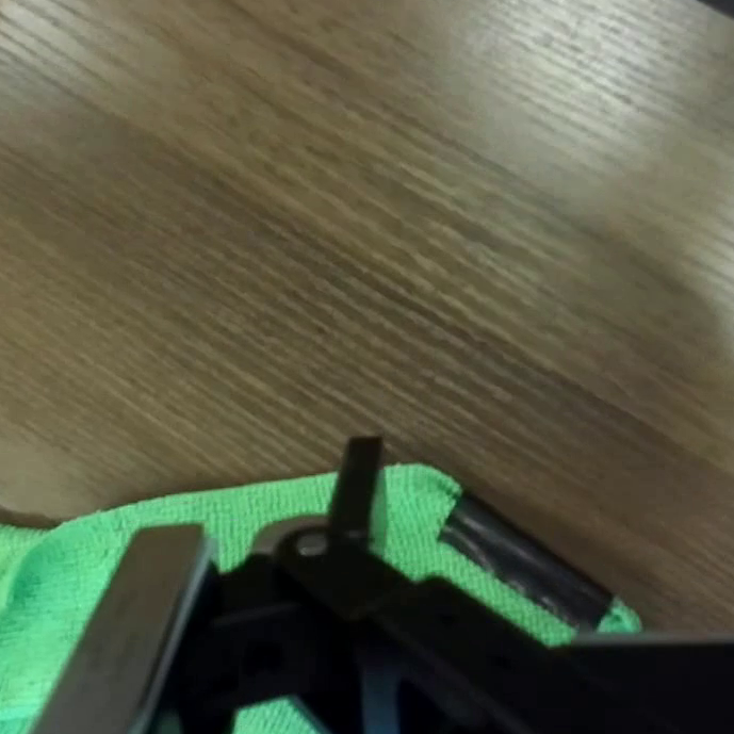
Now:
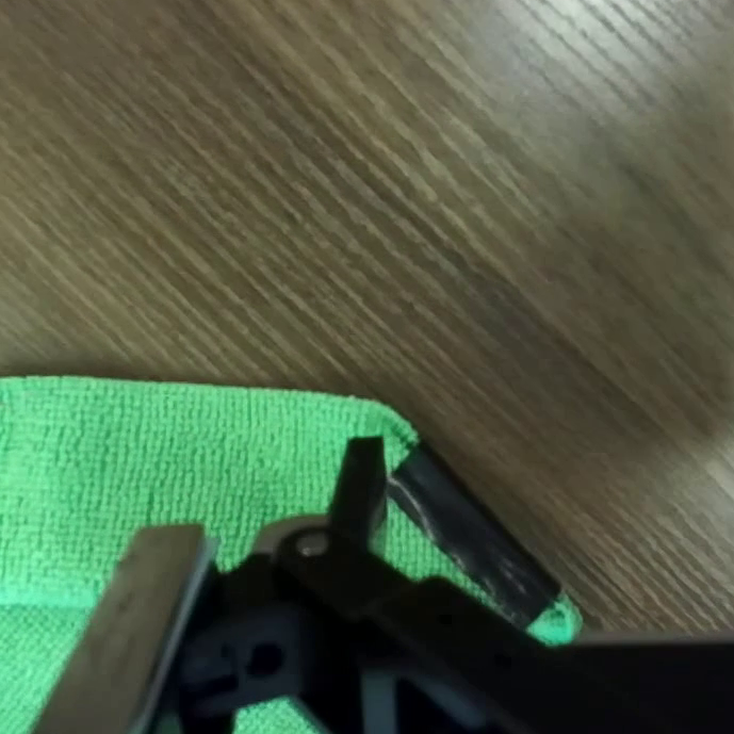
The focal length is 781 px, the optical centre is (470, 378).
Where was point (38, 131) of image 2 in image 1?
[117, 308]
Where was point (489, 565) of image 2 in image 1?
[546, 586]
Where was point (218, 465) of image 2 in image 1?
hidden
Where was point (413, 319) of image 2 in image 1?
[436, 390]
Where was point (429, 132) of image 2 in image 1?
[417, 237]
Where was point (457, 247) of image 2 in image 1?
[459, 323]
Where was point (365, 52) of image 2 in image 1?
[354, 188]
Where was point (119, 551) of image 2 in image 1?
hidden
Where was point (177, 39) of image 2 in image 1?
[209, 214]
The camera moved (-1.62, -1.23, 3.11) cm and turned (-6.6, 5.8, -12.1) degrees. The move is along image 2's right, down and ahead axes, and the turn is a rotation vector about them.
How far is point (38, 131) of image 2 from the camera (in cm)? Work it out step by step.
In image 1: (117, 308)
Lens distortion: small
Corrected for the turn = (117, 308) rotated by (6.6, -5.8, 12.1) degrees = (42, 123)
Disparity in y = 123 - 131 = -8 px, too small to triangulate
Estimated depth ≈ 18.8 cm
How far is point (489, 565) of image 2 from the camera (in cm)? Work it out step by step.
In image 1: (546, 586)
Lens distortion: small
Corrected for the turn = (546, 586) rotated by (6.6, -5.8, 12.1) degrees = (432, 495)
Disparity in y = 495 - 565 = -70 px
Pixels from centre = 495 - 378 = 117 px
Depth = (focal length × move down - pixels from centre × move ahead) / disparity = (781 × (-1.23) - 117 × 3.11) / (-70) = (-960.63 - 363.87) / (-70) = -1324.5 / (-70) = 18.9 cm
